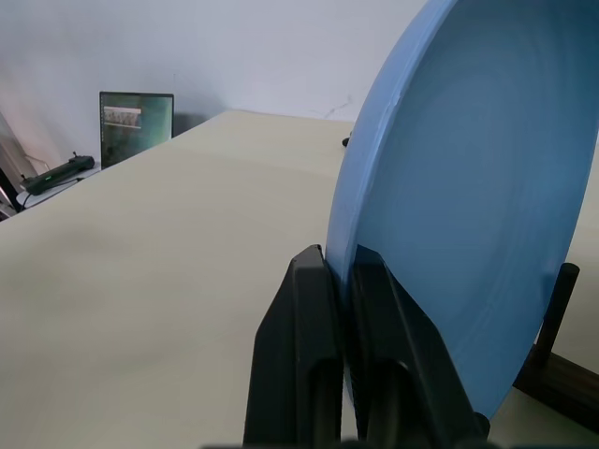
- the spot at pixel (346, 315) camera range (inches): 3.0
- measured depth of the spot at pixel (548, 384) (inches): 8.5
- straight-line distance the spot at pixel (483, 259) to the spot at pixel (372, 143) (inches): 5.1
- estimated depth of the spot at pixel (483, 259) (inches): 6.8
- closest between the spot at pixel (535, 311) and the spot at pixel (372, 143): spot at pixel (372, 143)
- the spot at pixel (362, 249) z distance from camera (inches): 3.2
